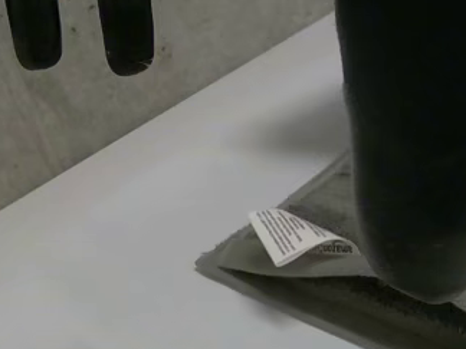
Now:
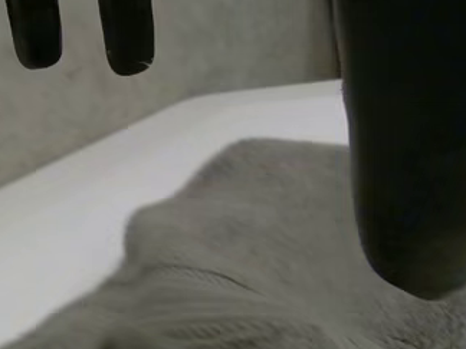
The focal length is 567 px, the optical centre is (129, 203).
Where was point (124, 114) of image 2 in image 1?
[306, 12]
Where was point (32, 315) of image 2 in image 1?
[272, 186]
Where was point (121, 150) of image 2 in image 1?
[310, 47]
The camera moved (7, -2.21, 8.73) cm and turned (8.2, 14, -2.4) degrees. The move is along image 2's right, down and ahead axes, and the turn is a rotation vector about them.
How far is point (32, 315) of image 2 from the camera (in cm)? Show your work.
In image 1: (272, 186)
Lens distortion: small
With the camera's turn undone = (272, 186) rotated by (-8.2, -14, 2.4) degrees = (130, 270)
Parallax in x = 130 - 32 = 98 px
Pixels from centre = 130 - 129 = 1 px
Depth = (focal length · move right - pixels from centre · move ahead) / parallax = (567 · 7 - 1 · 8.73) / 98 = (3969 - 8.73) / 98 = 3960.27 / 98 = 40.4 cm
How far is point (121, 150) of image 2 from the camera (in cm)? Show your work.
In image 1: (310, 47)
Lens distortion: small
With the camera's turn undone = (310, 47) rotated by (-8.2, -14, 2.4) degrees = (167, 141)
Parallax in x = 167 - 121 = 46 px
Pixels from centre = 167 - 129 = 38 px
Depth = (focal length · move right - pixels from centre · move ahead) / parallax = (567 · 7 - 38 · 8.73) / 46 = (3969 - 331.74) / 46 = 3637.26 / 46 = 79.1 cm
